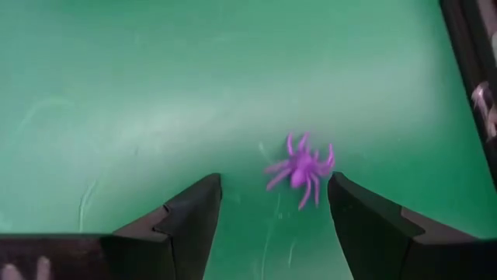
> Lateral shift needed to align the end effector with the purple spider at (302, 165), in millimeters?
13 millimeters to the right.
> how much further does the gripper need to advance to be level with the purple spider at (302, 165)
Report lengths in millimeters.
8 millimeters forward.
